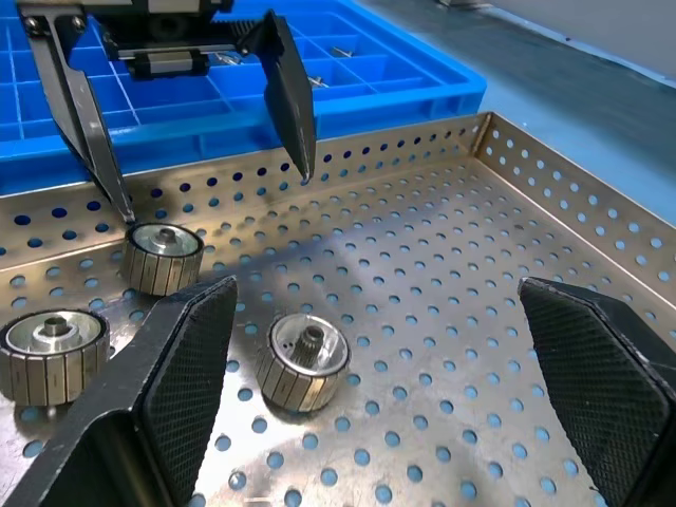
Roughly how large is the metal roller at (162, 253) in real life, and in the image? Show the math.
Physical size ≈ 3.5 cm
Edge pixels: (157, 295), (167, 224)
Apparent size = √((167 - 157)² + (295 - 224)²) = 72 px
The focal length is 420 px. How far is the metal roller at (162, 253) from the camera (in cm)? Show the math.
Depth = focal length × physical size / apparent size = 420 × 3.5 / 72 = 20.4 cm
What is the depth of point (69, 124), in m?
0.148
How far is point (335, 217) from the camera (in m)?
0.264
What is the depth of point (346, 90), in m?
0.317
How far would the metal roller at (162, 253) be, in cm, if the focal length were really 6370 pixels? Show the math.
Depth = focal length × physical size / apparent size = 6370 × 3.5 / 72 = 309.7 cm
